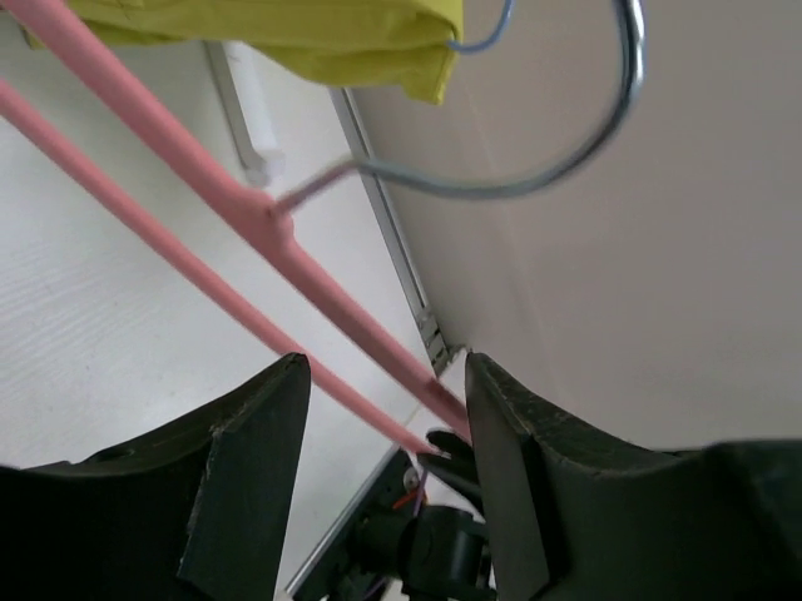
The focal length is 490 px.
How far the fingers are from the cloth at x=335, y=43?
A. 18.8 centimetres
B. 28.8 centimetres
A
